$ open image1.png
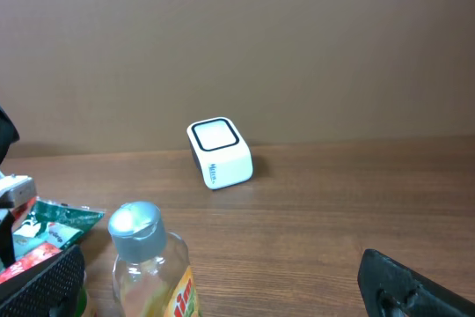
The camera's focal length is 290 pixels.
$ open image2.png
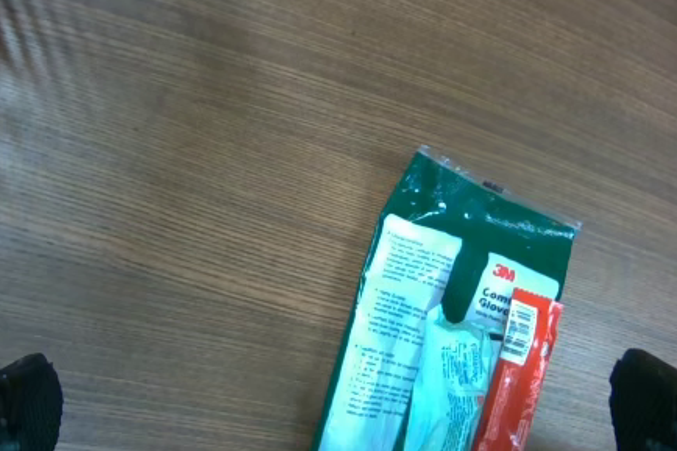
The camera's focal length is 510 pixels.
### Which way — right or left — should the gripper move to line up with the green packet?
right

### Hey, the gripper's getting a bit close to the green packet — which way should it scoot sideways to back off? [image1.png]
right

